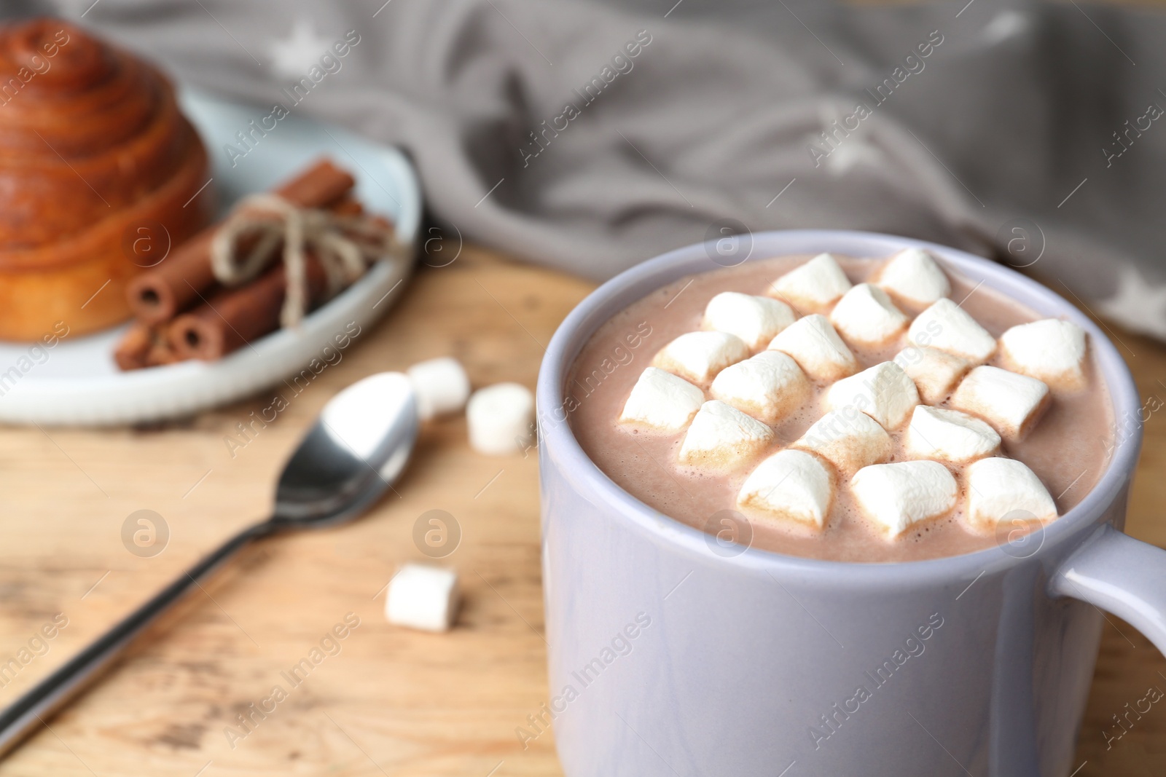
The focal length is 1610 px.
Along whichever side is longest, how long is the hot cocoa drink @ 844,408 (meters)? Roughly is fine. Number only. 0.08
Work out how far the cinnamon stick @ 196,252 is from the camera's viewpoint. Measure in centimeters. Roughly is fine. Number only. 33
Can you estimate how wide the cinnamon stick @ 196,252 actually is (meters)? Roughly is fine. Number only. 0.01
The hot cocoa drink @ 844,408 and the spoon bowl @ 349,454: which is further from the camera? spoon bowl
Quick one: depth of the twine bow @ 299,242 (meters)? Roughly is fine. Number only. 0.34
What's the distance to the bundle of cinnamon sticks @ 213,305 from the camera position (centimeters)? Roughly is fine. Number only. 33
